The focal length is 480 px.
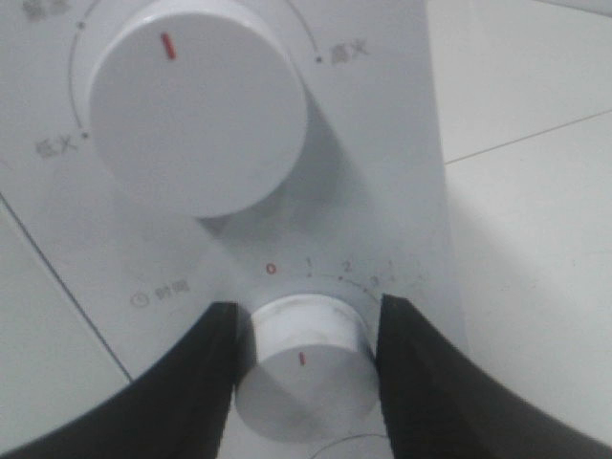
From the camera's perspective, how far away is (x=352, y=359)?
0.366 ft

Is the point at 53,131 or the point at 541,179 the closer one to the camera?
the point at 53,131

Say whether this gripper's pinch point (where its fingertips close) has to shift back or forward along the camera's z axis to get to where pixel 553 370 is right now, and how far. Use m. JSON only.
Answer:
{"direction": "forward", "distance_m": 0.101}

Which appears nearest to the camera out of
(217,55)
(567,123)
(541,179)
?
(217,55)

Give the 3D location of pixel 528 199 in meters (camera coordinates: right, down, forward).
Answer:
(0.153, -0.008, 0.332)

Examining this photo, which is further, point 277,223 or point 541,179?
point 541,179

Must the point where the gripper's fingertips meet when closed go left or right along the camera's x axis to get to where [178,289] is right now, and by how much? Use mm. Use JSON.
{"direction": "left", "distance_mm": 31}

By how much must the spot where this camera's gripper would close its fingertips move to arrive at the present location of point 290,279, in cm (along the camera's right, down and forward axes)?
(-0.4, -1.4, -0.1)

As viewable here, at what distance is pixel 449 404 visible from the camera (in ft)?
0.24

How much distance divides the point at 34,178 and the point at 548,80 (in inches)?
19.65

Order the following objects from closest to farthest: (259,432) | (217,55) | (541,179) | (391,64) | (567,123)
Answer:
1. (217,55)
2. (391,64)
3. (259,432)
4. (541,179)
5. (567,123)

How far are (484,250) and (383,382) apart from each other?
212mm

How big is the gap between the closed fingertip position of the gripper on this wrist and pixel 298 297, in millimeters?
10

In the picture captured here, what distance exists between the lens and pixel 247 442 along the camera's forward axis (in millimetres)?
146

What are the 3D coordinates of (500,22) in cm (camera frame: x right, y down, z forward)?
(27.7, -26.9, 68.5)

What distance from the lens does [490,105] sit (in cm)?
47.0

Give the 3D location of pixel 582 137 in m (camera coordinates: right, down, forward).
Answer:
(0.217, -0.058, 0.379)

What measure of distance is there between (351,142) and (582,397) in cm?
17.8

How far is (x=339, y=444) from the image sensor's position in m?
0.15

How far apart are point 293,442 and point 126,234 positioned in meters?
0.07

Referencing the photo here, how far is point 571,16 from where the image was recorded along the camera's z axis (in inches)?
24.63

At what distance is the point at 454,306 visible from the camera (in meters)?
0.13

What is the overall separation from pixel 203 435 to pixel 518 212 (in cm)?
29.0

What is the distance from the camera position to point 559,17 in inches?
24.93

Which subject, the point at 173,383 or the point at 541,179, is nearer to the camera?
the point at 173,383

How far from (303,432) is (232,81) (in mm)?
89

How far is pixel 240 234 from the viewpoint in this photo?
0.11 meters
